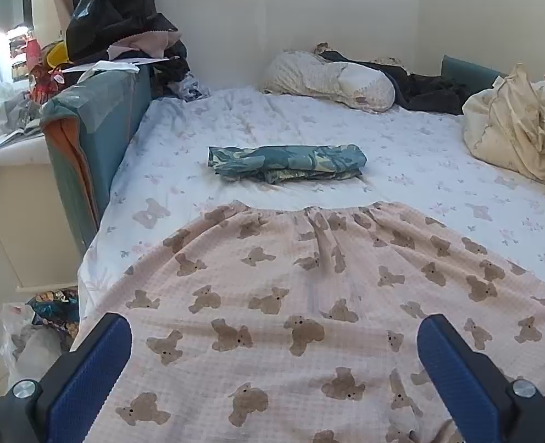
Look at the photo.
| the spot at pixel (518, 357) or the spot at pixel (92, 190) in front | the spot at pixel (518, 357) |
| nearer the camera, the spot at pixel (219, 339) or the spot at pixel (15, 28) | the spot at pixel (219, 339) |
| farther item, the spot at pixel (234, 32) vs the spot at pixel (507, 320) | the spot at pixel (234, 32) |
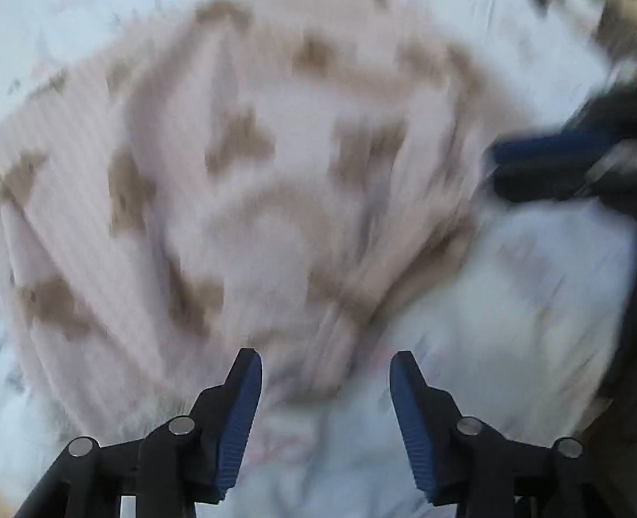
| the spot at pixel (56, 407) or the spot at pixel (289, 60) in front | the spot at pixel (56, 407) |
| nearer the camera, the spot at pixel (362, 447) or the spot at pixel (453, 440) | the spot at pixel (453, 440) |
